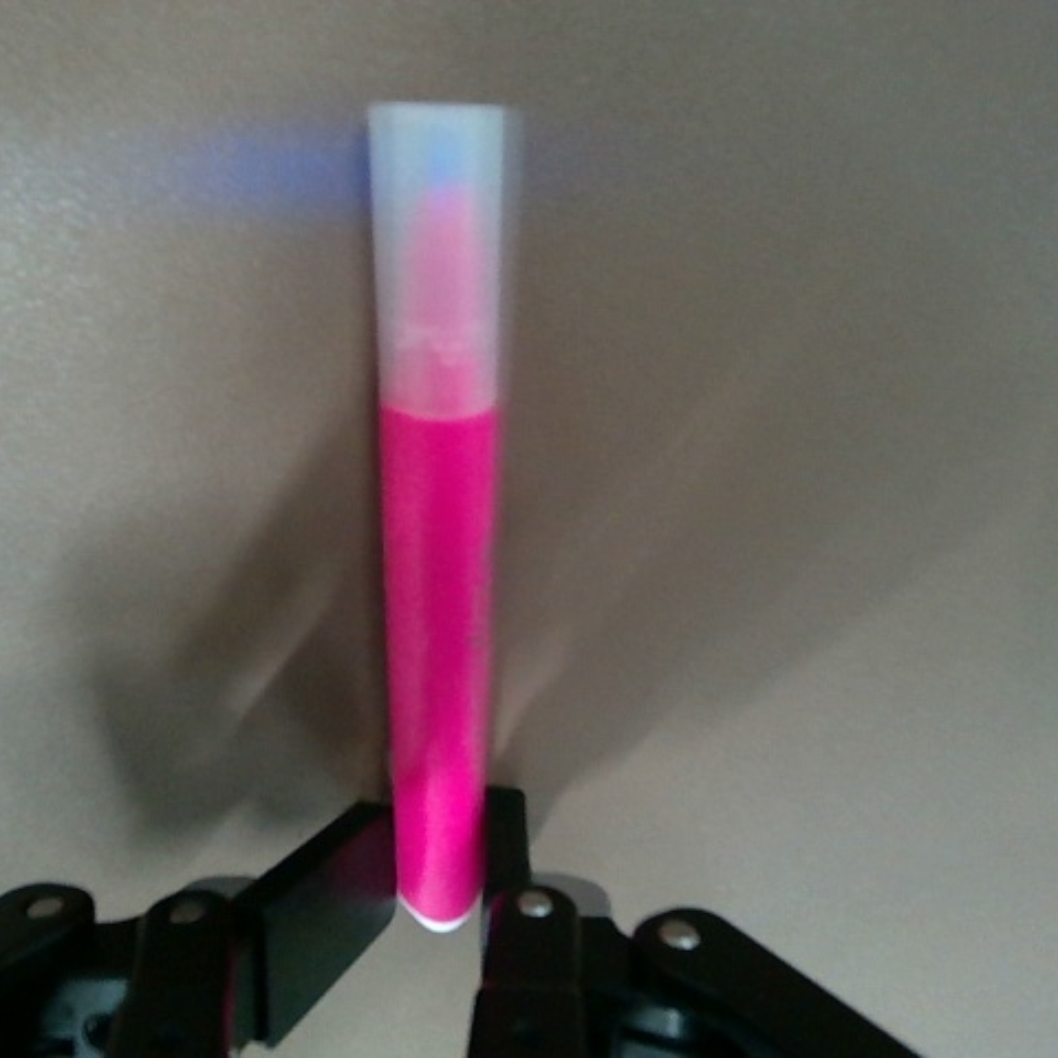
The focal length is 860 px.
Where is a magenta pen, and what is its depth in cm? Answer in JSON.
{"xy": [437, 153], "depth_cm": 10.0}
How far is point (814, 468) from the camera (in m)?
0.14
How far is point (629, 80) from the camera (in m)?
0.11
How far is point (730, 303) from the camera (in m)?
0.12
